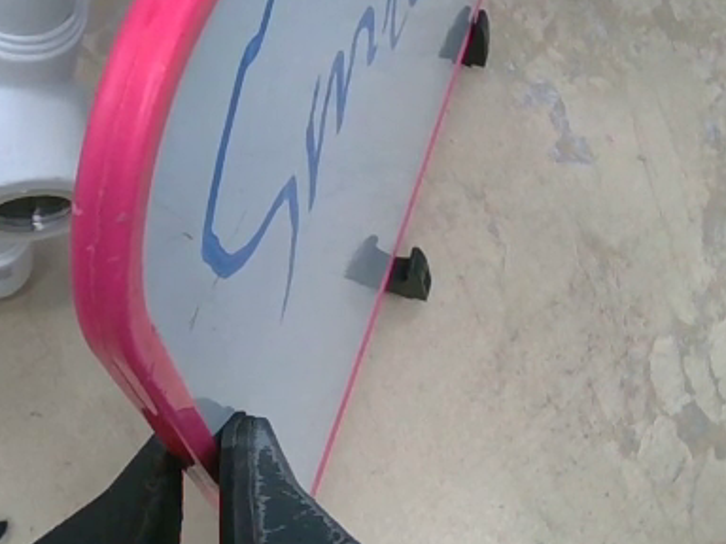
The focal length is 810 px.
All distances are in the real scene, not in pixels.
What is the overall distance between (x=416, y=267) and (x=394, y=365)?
4.9cm

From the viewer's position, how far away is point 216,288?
12.0cm

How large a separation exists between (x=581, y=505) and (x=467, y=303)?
0.375 ft

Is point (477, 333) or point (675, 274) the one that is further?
point (675, 274)

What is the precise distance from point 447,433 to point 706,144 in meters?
0.272

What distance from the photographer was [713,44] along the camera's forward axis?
57.4 centimetres

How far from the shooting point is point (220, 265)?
0.119 metres

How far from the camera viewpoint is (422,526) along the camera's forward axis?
37.5 cm

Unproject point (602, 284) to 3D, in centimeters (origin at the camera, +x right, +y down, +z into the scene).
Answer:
(12.9, 0.7, 46.7)

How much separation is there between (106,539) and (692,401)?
1.418 ft

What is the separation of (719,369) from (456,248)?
0.171 m

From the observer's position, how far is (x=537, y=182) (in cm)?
47.3

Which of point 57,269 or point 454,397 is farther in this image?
point 454,397

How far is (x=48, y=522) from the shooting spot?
12.18 inches

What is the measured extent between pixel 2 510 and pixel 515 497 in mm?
236

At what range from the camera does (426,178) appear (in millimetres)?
442

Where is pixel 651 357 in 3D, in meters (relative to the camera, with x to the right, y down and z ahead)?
(0.155, 0.047, 0.464)

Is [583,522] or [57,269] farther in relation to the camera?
[583,522]

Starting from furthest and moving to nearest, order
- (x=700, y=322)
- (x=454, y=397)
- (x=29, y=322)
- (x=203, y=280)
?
(x=700, y=322) → (x=454, y=397) → (x=29, y=322) → (x=203, y=280)

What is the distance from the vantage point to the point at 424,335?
16.13 inches

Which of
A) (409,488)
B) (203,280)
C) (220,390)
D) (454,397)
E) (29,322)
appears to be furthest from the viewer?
(454,397)

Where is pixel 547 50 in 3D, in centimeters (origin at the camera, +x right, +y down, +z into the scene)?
(10.8, -13.3, 51.0)

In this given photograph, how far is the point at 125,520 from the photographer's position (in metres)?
0.093
